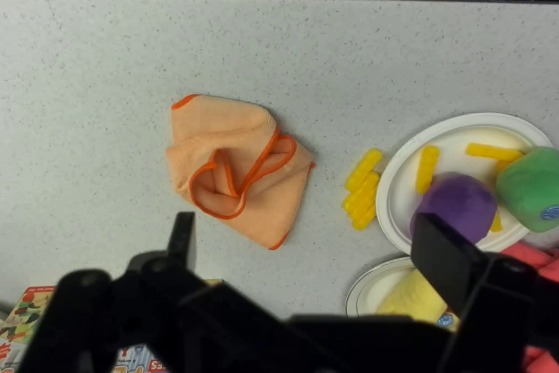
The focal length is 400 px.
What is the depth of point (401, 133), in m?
0.419
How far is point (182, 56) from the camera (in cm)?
39.9
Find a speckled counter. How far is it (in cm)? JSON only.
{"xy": [34, 115], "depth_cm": 44.2}
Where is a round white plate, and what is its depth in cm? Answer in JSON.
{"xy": [400, 197], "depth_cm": 44.4}
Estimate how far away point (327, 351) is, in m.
0.077
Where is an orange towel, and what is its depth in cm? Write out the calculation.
Position in the image: (248, 159)
Edges: (170, 122), (301, 200)
Apparent size = sqrt((301 - 170)**2 + (200 - 122)**2) = 152 px
Real size ~ 16.6 cm
Distance = focal length * real size / apparent size = 400 * 16.6 / 152 = 43.7 cm
